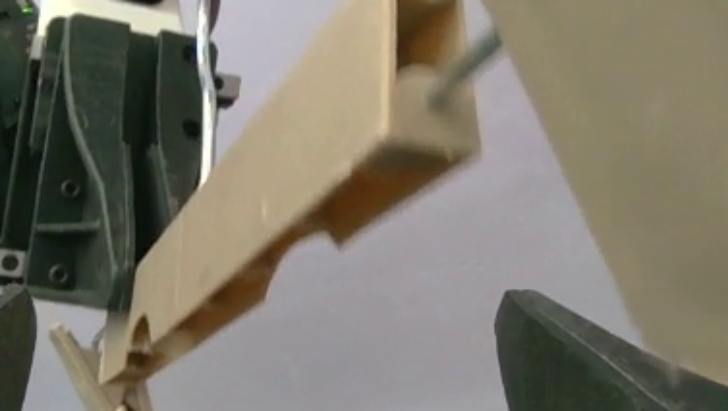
### Who's closer to the camera, pixel (352, 410) or pixel (188, 49)? Return JSON.
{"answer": "pixel (188, 49)"}

### In terms of depth, which comes first from the camera: pixel (70, 43) or pixel (557, 375)? Return JSON.
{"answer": "pixel (557, 375)"}

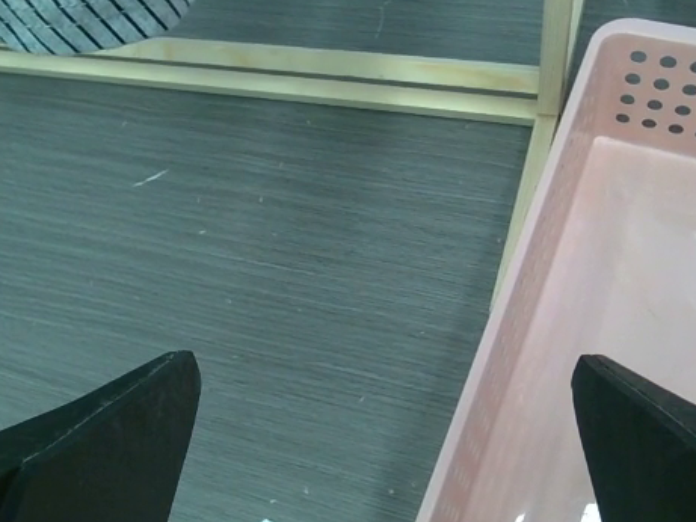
### Who's closer to the camera, pixel (598, 222) or pixel (651, 506)? Return JSON.
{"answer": "pixel (651, 506)"}

### In terms of depth, which comes first from the camera: pixel (515, 101) or pixel (21, 483)? Return JSON.
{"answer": "pixel (21, 483)"}

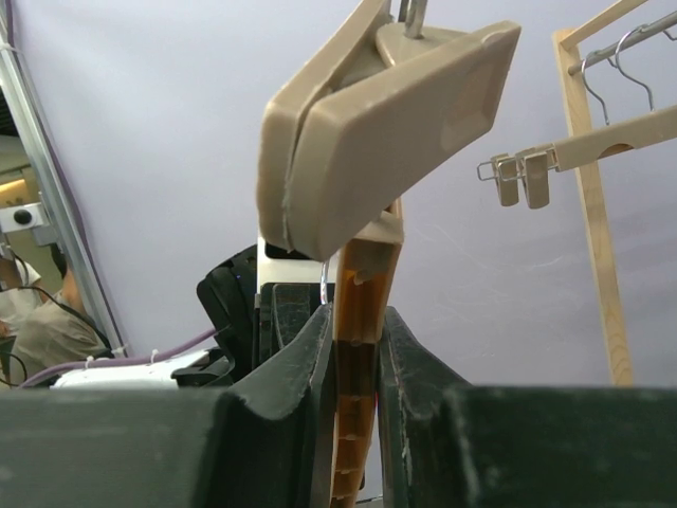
### Who's closer to the camera, pixel (400, 268) or pixel (357, 112)? Return JSON.
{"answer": "pixel (357, 112)"}

### In terms of depth, which comes first from the camera: pixel (46, 120) or pixel (468, 110)? Return JSON.
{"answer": "pixel (468, 110)"}

